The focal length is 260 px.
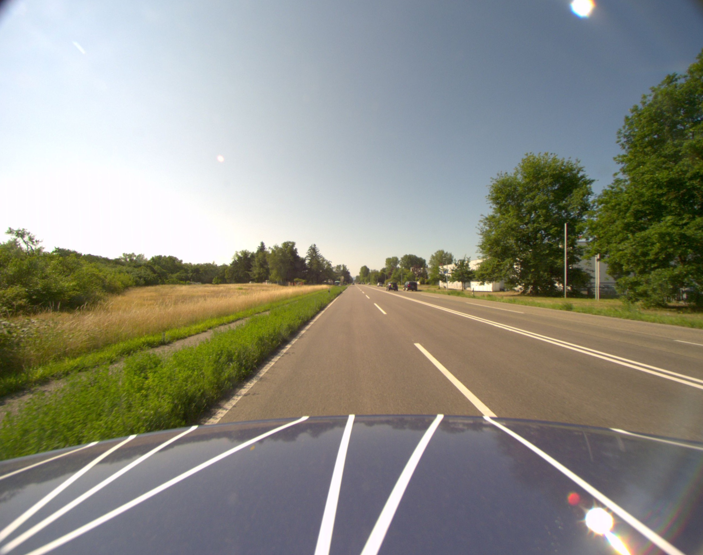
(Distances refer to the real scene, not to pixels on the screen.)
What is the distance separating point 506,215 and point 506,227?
11.6 feet

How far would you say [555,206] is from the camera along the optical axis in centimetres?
2873

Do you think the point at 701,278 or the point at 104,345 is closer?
the point at 104,345

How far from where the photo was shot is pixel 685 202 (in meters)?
14.5

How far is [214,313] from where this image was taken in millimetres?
11999

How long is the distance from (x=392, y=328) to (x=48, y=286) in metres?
23.3

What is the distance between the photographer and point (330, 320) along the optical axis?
37.3 feet

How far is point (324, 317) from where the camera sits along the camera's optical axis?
1246 cm

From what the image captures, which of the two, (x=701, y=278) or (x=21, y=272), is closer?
(x=701, y=278)

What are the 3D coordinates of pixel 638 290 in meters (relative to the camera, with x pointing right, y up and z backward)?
(15.53, -0.71, -14.10)

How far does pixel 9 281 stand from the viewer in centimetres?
1775

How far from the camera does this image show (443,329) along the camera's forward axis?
8622 millimetres

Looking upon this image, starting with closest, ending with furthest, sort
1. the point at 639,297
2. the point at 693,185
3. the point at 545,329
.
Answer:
1. the point at 545,329
2. the point at 693,185
3. the point at 639,297

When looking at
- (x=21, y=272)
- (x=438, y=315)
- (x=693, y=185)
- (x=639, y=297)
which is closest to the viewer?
(x=438, y=315)

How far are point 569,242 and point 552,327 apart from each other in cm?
2131

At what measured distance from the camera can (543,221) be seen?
26.1 metres

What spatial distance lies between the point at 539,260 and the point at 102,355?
31.8 metres

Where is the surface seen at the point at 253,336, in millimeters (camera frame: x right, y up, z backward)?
(-2185, -1319, -5793)

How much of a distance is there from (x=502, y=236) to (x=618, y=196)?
1237 centimetres

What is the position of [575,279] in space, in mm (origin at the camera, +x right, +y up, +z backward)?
(21419, -239, -25025)

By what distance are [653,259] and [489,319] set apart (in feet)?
39.0

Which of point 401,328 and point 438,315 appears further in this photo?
point 438,315

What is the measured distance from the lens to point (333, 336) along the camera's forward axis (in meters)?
7.97
